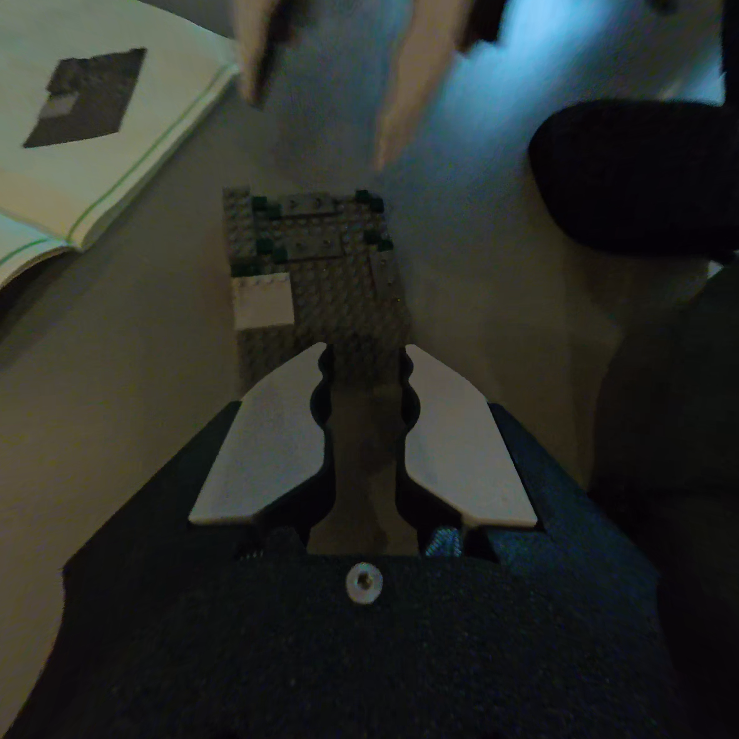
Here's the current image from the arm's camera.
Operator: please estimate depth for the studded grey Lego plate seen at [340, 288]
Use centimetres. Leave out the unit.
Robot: 18.4
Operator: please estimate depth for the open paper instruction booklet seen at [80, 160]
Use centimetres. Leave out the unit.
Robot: 19.1
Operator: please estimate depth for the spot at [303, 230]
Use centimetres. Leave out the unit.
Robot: 19.2
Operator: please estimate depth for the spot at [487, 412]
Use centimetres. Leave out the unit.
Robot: 9.0
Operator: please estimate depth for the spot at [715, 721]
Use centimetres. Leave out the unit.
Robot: 11.9
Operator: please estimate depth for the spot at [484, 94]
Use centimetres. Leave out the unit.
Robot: 24.8
